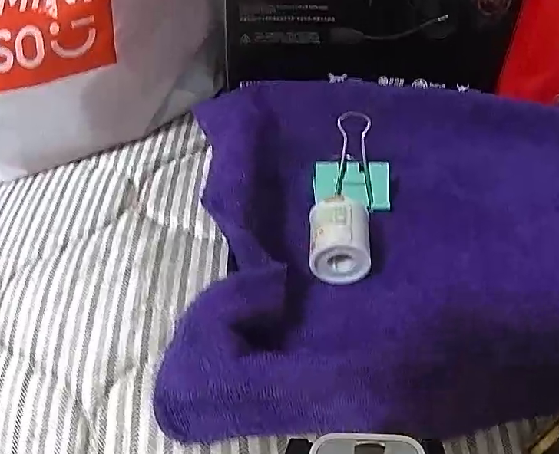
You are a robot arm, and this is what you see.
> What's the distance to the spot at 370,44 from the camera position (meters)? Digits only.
0.320
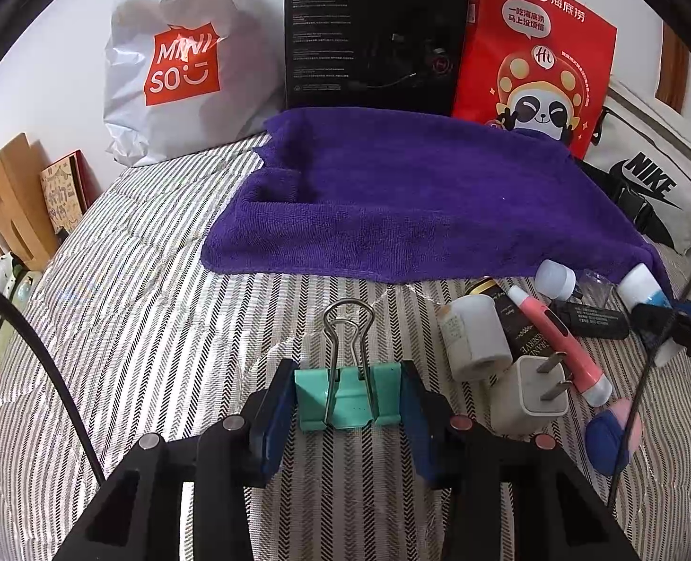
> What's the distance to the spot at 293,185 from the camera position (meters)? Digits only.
0.178
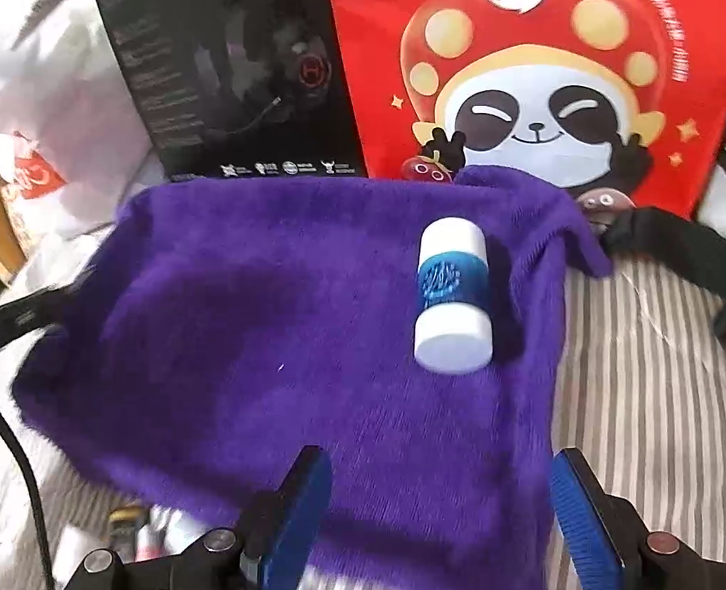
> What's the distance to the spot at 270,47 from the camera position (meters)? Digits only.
0.257
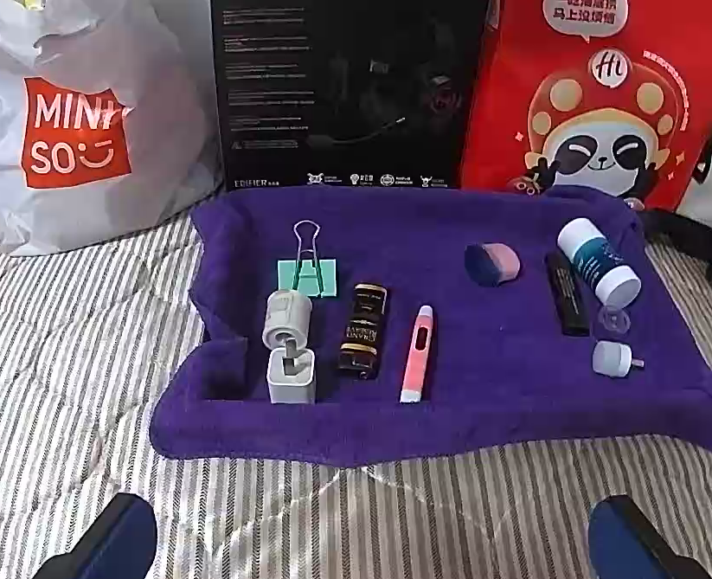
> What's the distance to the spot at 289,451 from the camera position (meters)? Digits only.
0.284
